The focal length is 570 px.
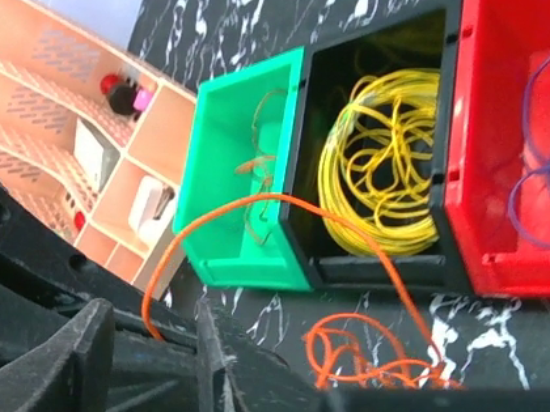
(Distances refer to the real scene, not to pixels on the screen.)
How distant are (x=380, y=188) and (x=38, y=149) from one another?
0.467 metres

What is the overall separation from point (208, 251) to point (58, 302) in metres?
0.322

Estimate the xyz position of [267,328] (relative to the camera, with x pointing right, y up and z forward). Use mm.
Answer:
(-7, -107, 490)

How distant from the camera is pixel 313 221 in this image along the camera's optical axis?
428 millimetres

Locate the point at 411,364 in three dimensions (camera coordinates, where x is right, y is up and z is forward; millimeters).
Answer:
(91, -108, 397)

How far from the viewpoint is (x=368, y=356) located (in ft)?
1.378

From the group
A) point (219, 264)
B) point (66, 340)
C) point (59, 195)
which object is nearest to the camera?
point (66, 340)

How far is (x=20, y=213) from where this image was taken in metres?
0.182

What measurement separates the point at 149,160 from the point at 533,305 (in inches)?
14.65

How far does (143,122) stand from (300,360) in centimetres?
28.0

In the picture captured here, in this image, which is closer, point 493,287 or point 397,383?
point 493,287

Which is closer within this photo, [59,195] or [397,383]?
[397,383]

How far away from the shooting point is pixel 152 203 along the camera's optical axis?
1.860ft

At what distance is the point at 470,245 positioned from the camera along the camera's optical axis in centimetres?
33.7

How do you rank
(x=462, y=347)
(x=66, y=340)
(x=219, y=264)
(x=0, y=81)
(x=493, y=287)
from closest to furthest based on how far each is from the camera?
(x=66, y=340) → (x=493, y=287) → (x=462, y=347) → (x=219, y=264) → (x=0, y=81)

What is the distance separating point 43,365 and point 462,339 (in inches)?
13.20

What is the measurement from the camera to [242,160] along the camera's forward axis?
0.544 m

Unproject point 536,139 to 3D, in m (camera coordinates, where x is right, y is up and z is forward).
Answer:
(0.161, 0.041, 0.390)

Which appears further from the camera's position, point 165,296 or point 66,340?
point 165,296

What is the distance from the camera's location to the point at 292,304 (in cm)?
48.0

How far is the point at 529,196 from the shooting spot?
38.0 cm

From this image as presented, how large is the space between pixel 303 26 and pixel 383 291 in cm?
28.9

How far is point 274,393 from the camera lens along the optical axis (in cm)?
8.2
